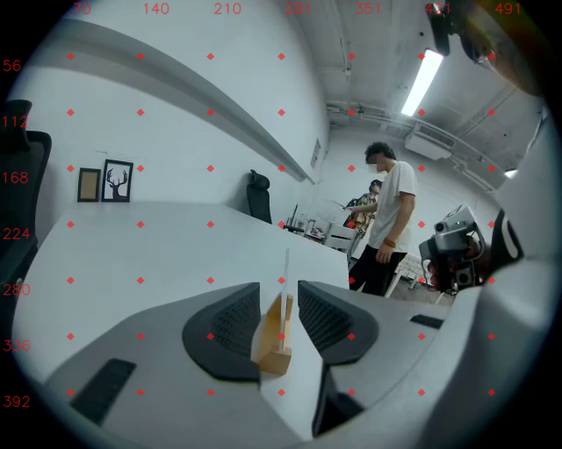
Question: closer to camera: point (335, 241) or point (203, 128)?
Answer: Point (203, 128).

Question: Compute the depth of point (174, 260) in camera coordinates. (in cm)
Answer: 25.4 centimeters.

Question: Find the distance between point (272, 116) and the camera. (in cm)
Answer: 97.4 centimeters.

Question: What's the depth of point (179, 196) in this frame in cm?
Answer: 70.4 centimeters.

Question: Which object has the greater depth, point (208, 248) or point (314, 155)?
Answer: Point (314, 155).

